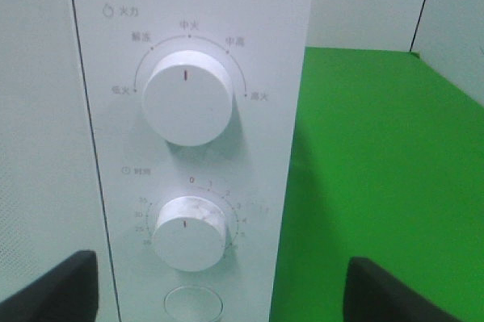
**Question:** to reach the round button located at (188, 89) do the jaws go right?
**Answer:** no

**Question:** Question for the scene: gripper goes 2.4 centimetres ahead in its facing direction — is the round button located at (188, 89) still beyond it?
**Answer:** yes

